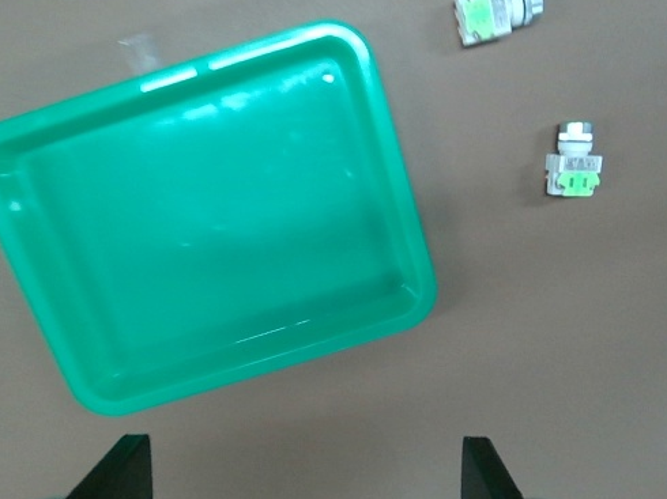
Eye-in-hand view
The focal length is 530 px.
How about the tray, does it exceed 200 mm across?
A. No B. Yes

B

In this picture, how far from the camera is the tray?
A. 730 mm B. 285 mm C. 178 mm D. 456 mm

D

